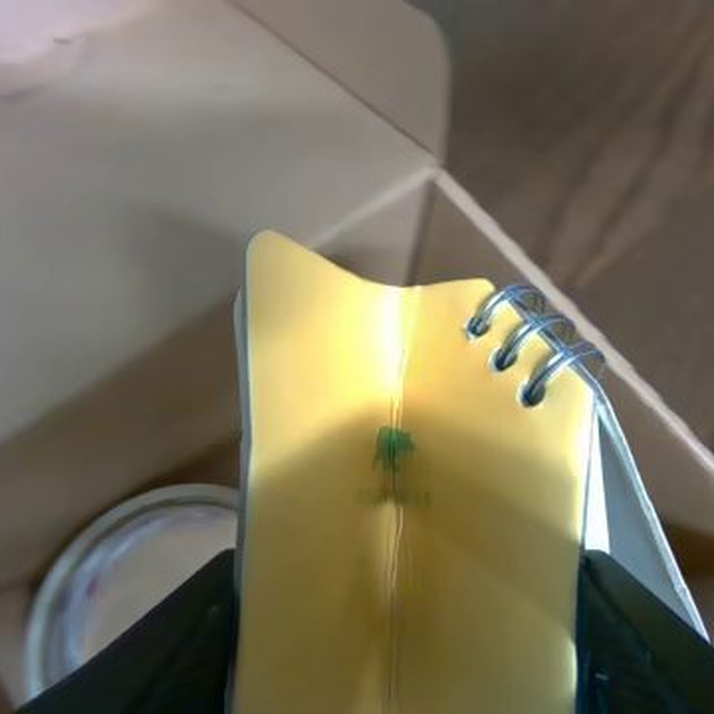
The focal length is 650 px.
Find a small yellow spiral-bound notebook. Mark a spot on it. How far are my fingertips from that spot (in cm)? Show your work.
Where the fingertips would meet: pixel (400, 586), depth ≈ 9.5 cm
Small yellow spiral-bound notebook: pixel (423, 415), depth ≈ 11.3 cm
Forward = object depth − fingertip depth = 11.3 − 9.5 = 1.8 cm
Right of the fingertips ≈ 0.4 cm
Down from the fingertips ≈ -2.4 cm
Distance = √(forward² + right² + down²) = √(1.8² + 0.4² + (-2.4)²) = 3.0 cm
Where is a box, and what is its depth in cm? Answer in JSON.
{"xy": [12, 235], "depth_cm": 17.0}
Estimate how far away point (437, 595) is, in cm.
10.5
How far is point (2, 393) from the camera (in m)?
0.144
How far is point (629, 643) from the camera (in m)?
0.067
